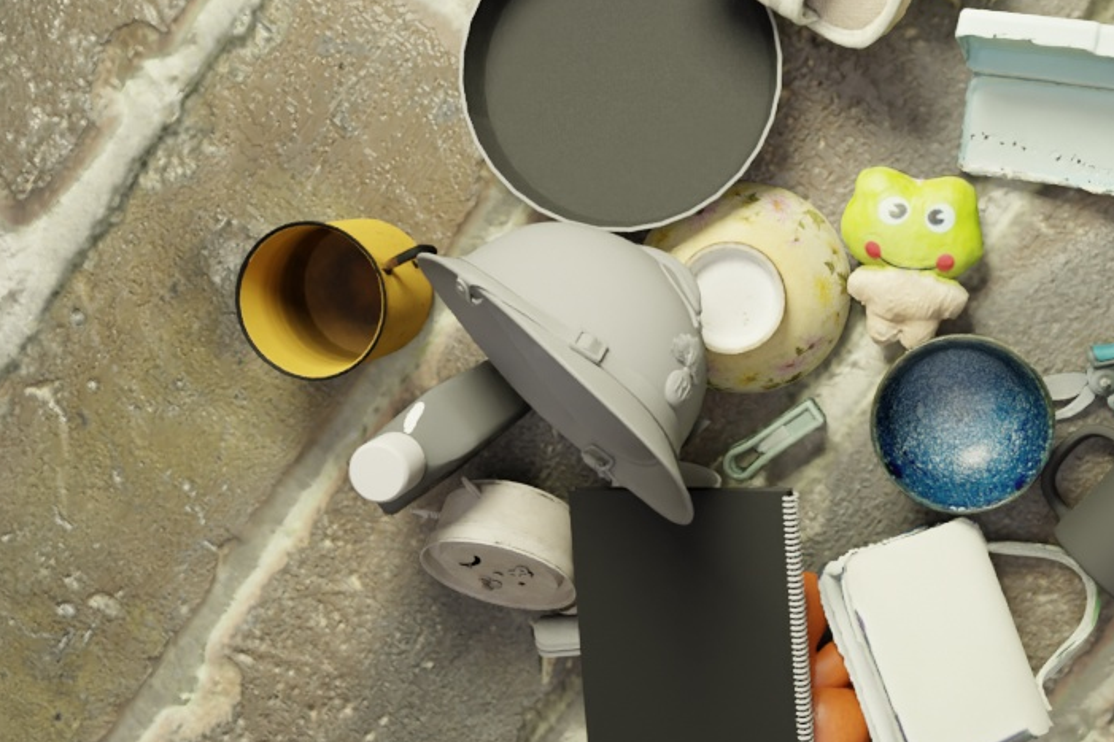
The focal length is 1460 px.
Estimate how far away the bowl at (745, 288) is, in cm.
94.0
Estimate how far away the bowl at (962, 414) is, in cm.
93.1
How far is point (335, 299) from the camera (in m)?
0.910
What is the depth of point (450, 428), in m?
0.897
